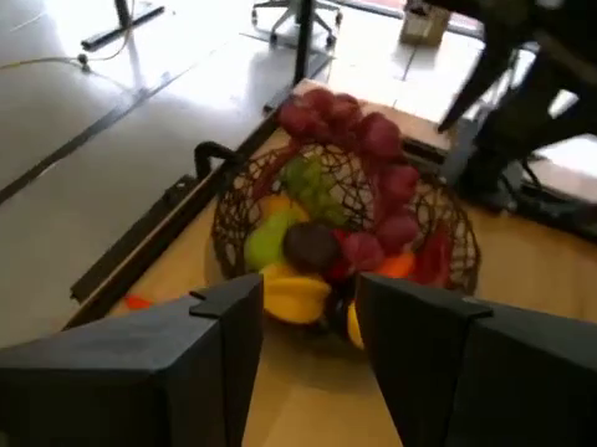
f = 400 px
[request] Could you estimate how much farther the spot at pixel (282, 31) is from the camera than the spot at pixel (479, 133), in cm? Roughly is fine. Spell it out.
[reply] Two hundred twenty-eight centimetres.
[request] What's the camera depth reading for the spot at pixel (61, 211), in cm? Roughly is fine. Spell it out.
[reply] One hundred sixty-one centimetres.
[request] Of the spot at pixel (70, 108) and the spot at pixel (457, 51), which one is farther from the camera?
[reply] The spot at pixel (457, 51).
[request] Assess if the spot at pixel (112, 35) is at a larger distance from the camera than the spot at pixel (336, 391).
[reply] Yes.
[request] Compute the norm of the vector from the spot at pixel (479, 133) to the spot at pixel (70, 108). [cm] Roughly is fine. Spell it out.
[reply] Two hundred seventeen centimetres.
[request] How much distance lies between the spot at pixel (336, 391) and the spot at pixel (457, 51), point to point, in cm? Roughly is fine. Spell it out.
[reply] Three hundred five centimetres.
